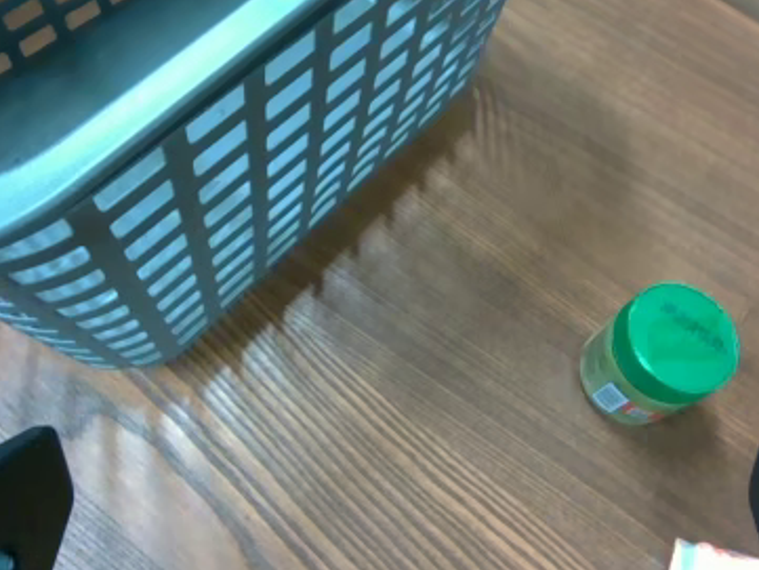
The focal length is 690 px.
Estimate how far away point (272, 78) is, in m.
0.246
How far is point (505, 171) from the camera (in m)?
0.524
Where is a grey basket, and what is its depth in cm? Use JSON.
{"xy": [101, 45], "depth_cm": 50.6}
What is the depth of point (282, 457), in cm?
40.4
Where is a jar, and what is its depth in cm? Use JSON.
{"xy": [661, 356], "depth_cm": 37.4}
